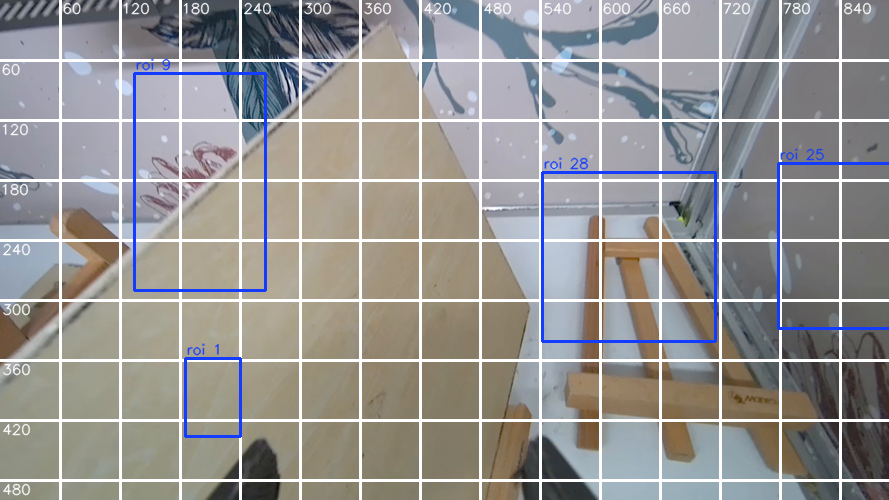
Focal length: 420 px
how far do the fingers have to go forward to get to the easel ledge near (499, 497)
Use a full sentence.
Along where the gripper points, the separation between its tips and the easel ledge near (499, 497) is 0.138 m.
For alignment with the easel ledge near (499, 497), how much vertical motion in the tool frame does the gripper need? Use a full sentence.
To bring the jaws onto the easel ledge near (499, 497) vertically in the wrist view, the gripper should travel 0.236 m down.
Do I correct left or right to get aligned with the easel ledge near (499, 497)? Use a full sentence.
Relative to the gripper, the easel ledge near (499, 497) is on the right.
